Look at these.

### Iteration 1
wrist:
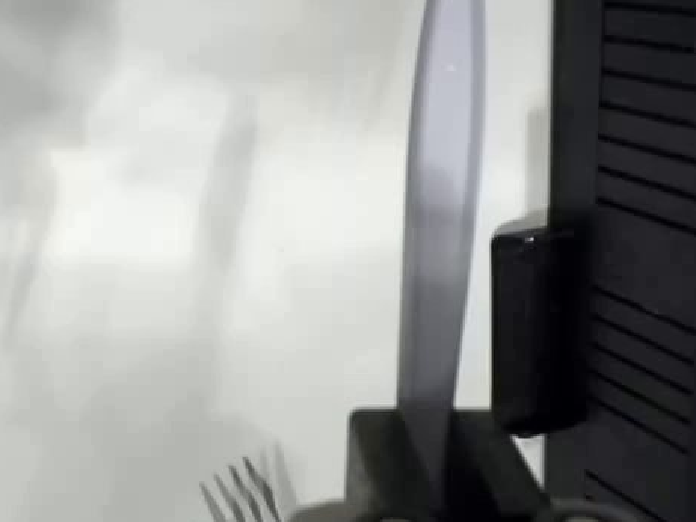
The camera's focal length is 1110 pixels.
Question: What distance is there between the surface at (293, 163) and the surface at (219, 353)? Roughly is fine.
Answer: 6 centimeters

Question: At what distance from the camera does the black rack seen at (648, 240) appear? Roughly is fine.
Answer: 34 centimeters

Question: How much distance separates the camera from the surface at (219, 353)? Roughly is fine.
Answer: 34 centimeters


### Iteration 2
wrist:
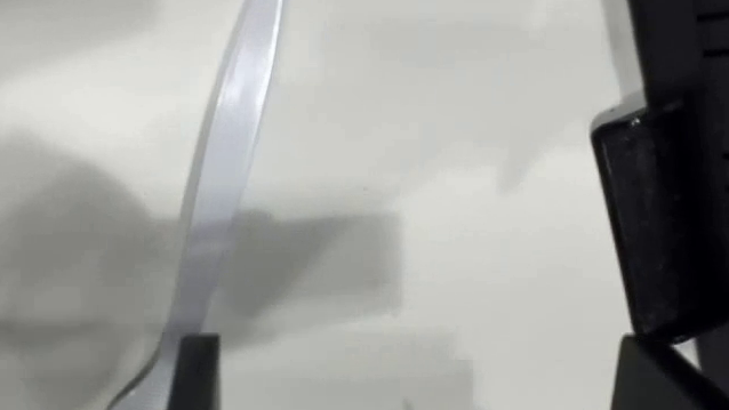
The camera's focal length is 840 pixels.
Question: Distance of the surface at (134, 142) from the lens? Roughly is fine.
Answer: 21 centimeters

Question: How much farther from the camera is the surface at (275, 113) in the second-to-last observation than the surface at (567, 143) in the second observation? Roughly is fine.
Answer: 7 centimeters

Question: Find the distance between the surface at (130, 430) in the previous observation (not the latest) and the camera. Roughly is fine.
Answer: 34 centimeters

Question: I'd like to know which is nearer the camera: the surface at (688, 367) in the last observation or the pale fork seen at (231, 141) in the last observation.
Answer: The surface at (688, 367) in the last observation

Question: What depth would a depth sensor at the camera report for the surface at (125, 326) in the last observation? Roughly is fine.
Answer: 21 centimeters

